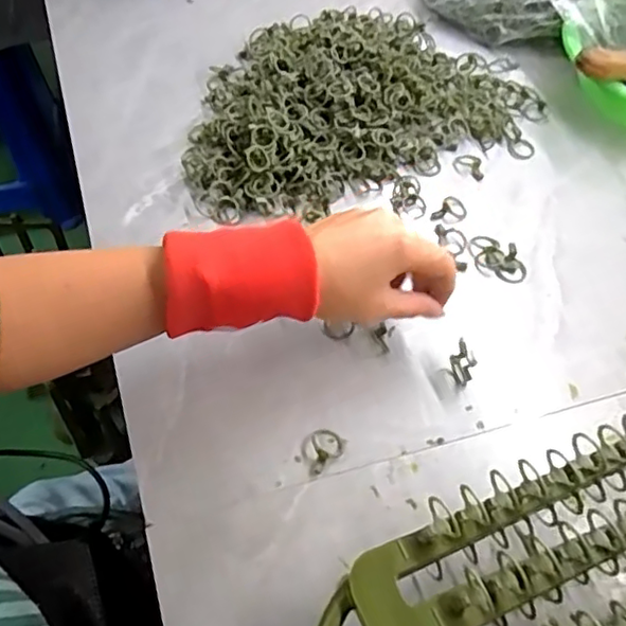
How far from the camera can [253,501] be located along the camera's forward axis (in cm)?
42.6

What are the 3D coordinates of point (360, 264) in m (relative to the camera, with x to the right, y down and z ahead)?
(0.028, -0.031, 0.408)

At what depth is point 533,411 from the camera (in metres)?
0.484

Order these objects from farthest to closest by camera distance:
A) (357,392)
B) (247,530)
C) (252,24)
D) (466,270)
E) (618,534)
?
1. (252,24)
2. (466,270)
3. (357,392)
4. (247,530)
5. (618,534)

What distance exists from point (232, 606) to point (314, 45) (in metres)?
0.513

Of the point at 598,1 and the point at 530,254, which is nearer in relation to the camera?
the point at 530,254

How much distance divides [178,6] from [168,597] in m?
0.646

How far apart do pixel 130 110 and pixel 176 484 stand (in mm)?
392

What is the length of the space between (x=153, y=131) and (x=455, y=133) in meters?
0.295

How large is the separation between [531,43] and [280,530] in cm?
58.3

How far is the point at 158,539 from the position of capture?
40.4 cm

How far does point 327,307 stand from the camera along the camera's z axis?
42.1 centimetres

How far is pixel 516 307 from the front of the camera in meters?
0.529

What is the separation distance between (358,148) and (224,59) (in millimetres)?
201

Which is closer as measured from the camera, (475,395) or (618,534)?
(618,534)

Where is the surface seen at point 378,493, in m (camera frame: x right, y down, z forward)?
(0.040, 0.119, 0.437)

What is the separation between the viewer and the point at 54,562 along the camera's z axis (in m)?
0.418

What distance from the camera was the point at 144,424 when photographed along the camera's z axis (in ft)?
1.442

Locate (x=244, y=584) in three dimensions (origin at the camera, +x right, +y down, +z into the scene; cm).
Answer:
(-4.5, 16.6, 39.6)

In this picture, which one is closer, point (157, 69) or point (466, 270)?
point (466, 270)

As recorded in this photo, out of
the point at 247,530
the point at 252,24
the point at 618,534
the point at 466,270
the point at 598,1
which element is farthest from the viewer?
the point at 252,24

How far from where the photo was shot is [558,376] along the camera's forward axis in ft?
1.645

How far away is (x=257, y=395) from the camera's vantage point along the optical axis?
470 mm
